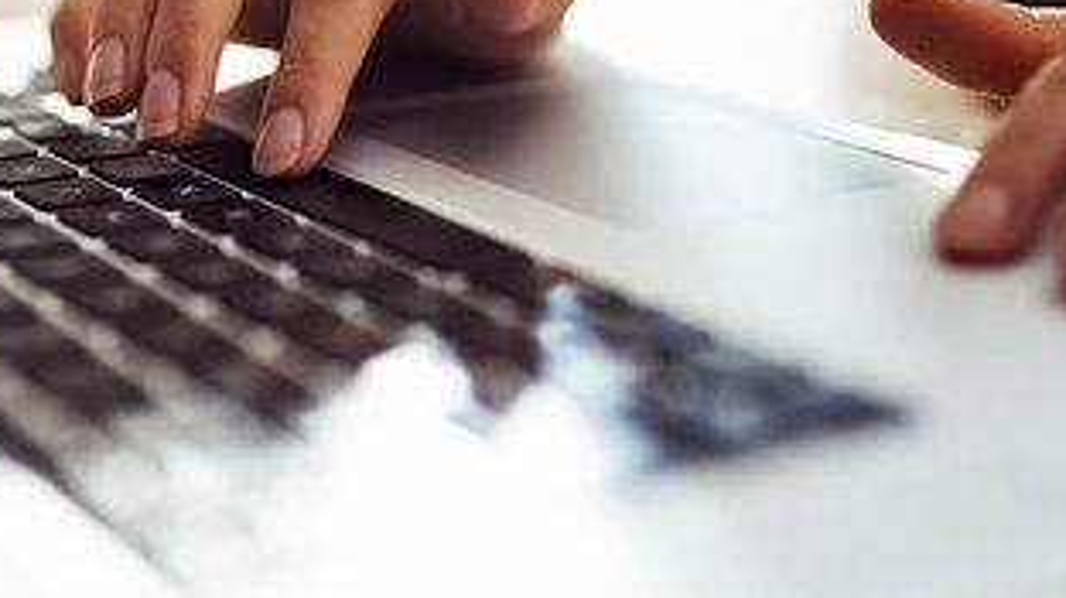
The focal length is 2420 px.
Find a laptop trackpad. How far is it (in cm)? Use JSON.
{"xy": [620, 145], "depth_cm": 51.1}
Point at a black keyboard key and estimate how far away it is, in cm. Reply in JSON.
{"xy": [363, 213], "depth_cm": 46.7}
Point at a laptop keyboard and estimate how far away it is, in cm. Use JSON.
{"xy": [186, 285], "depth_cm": 42.7}
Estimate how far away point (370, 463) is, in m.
0.364
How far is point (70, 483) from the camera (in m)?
0.360
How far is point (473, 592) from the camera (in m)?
0.339
